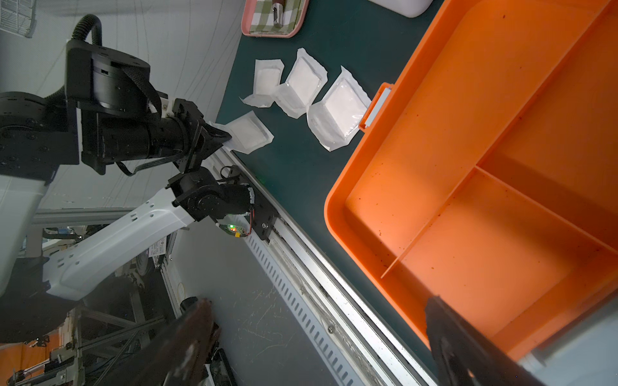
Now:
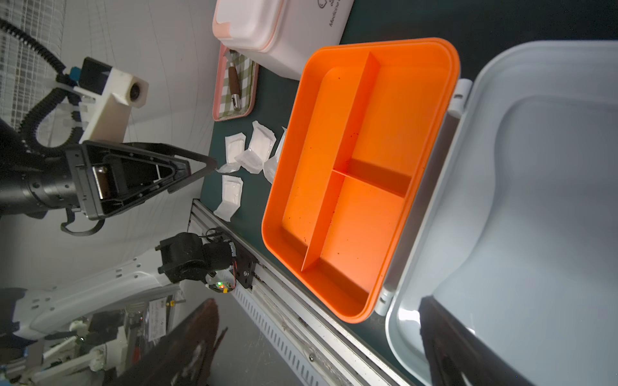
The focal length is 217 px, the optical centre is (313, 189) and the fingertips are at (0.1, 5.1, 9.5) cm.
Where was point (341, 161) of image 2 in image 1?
[487, 154]
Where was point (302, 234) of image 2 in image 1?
[377, 225]
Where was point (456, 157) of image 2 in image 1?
out of view
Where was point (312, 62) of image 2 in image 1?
out of view
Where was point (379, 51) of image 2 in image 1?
out of view
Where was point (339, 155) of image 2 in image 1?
[492, 147]
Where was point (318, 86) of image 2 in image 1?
[457, 22]
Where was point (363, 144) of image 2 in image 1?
[526, 137]
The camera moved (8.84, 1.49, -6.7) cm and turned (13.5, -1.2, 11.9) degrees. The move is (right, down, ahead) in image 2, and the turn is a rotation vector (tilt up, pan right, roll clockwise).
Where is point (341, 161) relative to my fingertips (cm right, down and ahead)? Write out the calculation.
Match in image 1: (487, 154)
Lens distortion: small
Corrected for the turn = (487, 154) rotated by (-13.5, 1.2, -11.9) degrees = (484, 170)
Shift in x = 484 - 341 = 143 px
Pixels from centre = 484 - 313 = 171 px
Depth = (focal length · move right - pixels from centre · move ahead) / shift = (217 · 8.84 - 171 · (-6.7)) / 143 = (1918.28 - (-1145.7)) / 143 = 3063.98 / 143 = 21.4 cm
Right of the camera ≈ 2.8 cm
Down from the camera ≈ -2.6 cm
Offset = (right, down, depth) - fingertips = (2.8, -2.6, 21.4) - (0.1, 5.1, 9.5) = (2.7, -7.7, 11.9) cm
Would closing now pinch that exact spot? no
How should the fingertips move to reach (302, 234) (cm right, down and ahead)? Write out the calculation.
Match in image 1: (377, 225)
Lens distortion: small
Corrected for the turn = (377, 225) rotated by (-13.5, 1.2, -11.9) degrees = (398, 265)
Shift in x = 398 - 302 = 96 px
Pixels from centre = 398 - 313 = 85 px
Depth = (focal length · move right - pixels from centre · move ahead) / shift = (217 · 8.84 - 85 · (-6.7)) / 96 = (1918.28 - (-569.5)) / 96 = 2487.78 / 96 = 25.9 cm
Right of the camera ≈ -1.3 cm
Down from the camera ≈ 5.0 cm
Offset = (right, down, depth) - fingertips = (-1.3, 5.0, 25.9) - (0.1, 5.1, 9.5) = (-1.4, -0.1, 16.4) cm
Would closing now pinch that exact spot? no
